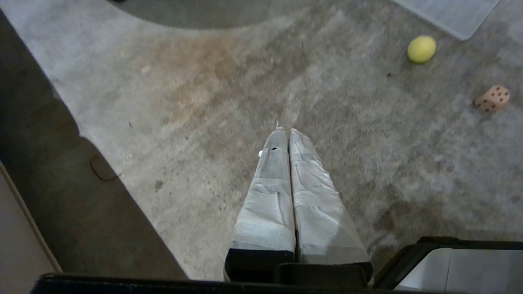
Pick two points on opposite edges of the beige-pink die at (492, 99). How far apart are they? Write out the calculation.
Actual size ≈ 5.1 cm
Opposite edges: (487, 91), (499, 108)
Size in pixels = sqrt((499 - 487)^2 + (108 - 91)^2) = 21 px
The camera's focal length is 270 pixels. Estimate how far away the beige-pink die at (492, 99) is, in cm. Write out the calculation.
Distance = focal length * actual size / size in pixels = 270 * 5.1 / 21 = 65.6 cm
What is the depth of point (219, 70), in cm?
75.5
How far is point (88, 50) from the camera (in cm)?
79.8
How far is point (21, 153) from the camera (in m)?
0.72
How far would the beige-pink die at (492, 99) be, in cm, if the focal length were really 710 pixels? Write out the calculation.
Distance = focal length * actual size / size in pixels = 710 * 5.1 / 21 = 172.4 cm
